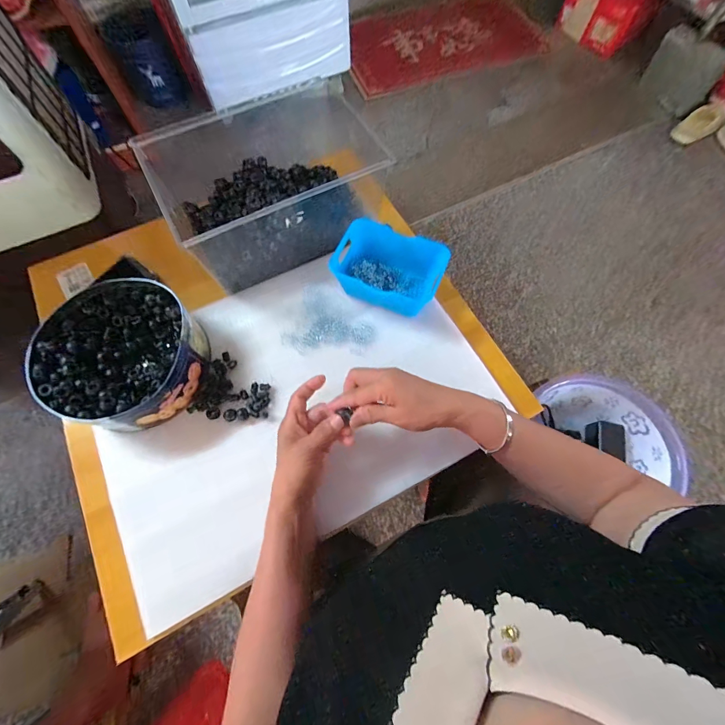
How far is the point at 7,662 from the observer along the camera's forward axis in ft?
2.511

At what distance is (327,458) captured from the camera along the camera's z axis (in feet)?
1.411

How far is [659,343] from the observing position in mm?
1054

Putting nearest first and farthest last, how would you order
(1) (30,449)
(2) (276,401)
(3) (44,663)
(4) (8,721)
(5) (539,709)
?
1. (5) (539,709)
2. (2) (276,401)
3. (4) (8,721)
4. (3) (44,663)
5. (1) (30,449)

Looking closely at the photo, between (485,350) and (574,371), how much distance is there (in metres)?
0.646

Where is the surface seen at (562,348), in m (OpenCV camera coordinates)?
(0.616, -0.041, 1.046)

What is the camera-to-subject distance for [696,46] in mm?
1293

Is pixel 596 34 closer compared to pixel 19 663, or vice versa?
pixel 19 663

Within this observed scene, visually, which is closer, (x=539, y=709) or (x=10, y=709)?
(x=539, y=709)

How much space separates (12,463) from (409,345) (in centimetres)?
122.9

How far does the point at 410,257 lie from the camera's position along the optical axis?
1.696 ft

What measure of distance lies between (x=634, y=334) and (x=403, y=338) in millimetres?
988

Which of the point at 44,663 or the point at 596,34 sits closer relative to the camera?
the point at 44,663

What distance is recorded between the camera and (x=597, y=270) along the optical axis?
45.88 inches

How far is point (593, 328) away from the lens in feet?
3.570

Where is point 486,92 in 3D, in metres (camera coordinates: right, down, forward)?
(0.492, -1.074, 1.357)

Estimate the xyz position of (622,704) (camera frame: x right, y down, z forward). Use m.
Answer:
(0.117, 0.155, 0.151)

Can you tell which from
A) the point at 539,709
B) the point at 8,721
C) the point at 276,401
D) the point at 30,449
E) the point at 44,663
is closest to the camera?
the point at 539,709

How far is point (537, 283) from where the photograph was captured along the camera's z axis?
1.117 metres

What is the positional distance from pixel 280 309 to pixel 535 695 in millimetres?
483

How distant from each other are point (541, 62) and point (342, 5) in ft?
3.159

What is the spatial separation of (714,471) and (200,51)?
6.819ft

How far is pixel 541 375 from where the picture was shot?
101.0 cm
